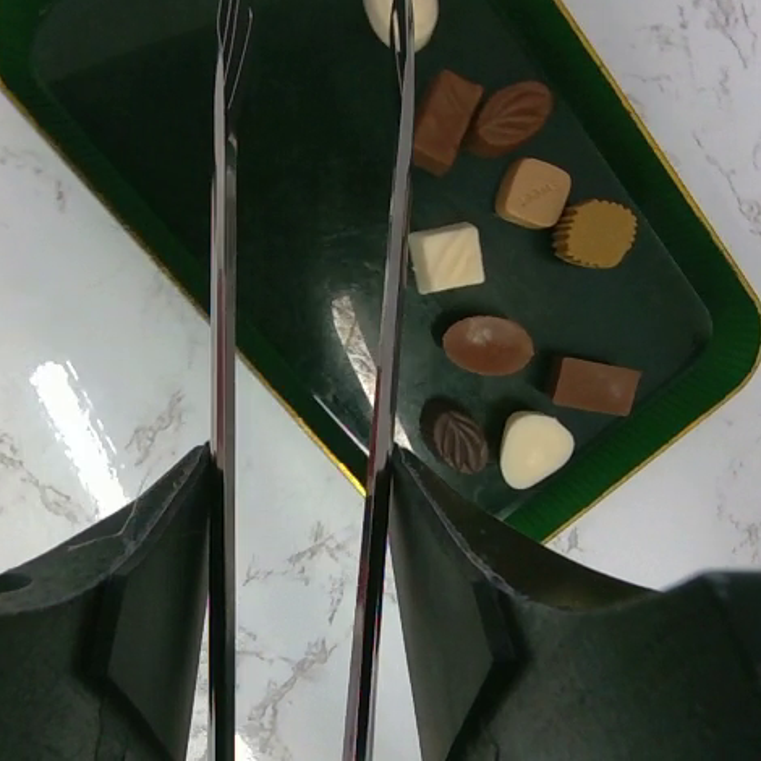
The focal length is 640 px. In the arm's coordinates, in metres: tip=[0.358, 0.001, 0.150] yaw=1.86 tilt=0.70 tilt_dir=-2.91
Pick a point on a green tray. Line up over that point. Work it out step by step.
Green tray: at (107, 63)
Where the gripper would land: (288, 374)
Error right in the image ~ -0.071 m
Error up in the image ~ 0.127 m
Image right, in the arm's axes = (cos(yaw), sin(yaw)) = (cos(1.86), sin(1.86)) = (-0.285, 0.958)
Image up, in the arm's axes = (-sin(yaw), cos(yaw)) = (-0.958, -0.285)
Move = error right * image right + error up * image up = -0.071 * (-0.285, 0.958) + 0.127 * (-0.958, -0.285) = (-0.101, -0.104) m
Goal = tip + move = (0.358, 0.001) + (-0.101, -0.104) = (0.257, -0.103) m
Distance to move = sqrt((-0.101)**2 + (-0.104)**2) = 0.145 m
Lined up before moving (within 0.02 m)? 0.145 >= 0.02, so no
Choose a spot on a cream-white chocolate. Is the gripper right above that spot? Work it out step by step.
Cream-white chocolate: at (446, 251)
Where the gripper would land: (288, 374)
Error right in the image ~ 0.064 m
Error up in the image ~ 0.052 m
Image right, in the arm's axes = (cos(yaw), sin(yaw)) = (cos(1.86), sin(1.86)) = (-0.285, 0.958)
Image up, in the arm's axes = (-sin(yaw), cos(yaw)) = (-0.958, -0.285)
Move = error right * image right + error up * image up = 0.064 * (-0.285, 0.958) + 0.052 * (-0.958, -0.285) = (-0.068, 0.046) m
Goal = tip + move = (0.358, 0.001) + (-0.068, 0.046) = (0.290, 0.047) m
Distance to move = sqrt((-0.068)**2 + 0.046**2) = 0.082 m
Lined up (within 0.02 m)? 0.082 >= 0.02, so no
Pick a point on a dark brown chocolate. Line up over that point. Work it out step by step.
Dark brown chocolate: at (593, 387)
Where the gripper would land: (288, 374)
Error right in the image ~ 0.131 m
Error up in the image ~ -0.007 m
Image right, in the arm's axes = (cos(yaw), sin(yaw)) = (cos(1.86), sin(1.86)) = (-0.285, 0.958)
Image up, in the arm's axes = (-sin(yaw), cos(yaw)) = (-0.958, -0.285)
Move = error right * image right + error up * image up = 0.131 * (-0.285, 0.958) + (-0.007) * (-0.958, -0.285) = (-0.031, 0.127) m
Goal = tip + move = (0.358, 0.001) + (-0.031, 0.127) = (0.327, 0.128) m
Distance to move = sqrt((-0.031)**2 + 0.127**2) = 0.131 m
Lined up before moving (within 0.02 m)? 0.131 >= 0.02, so no
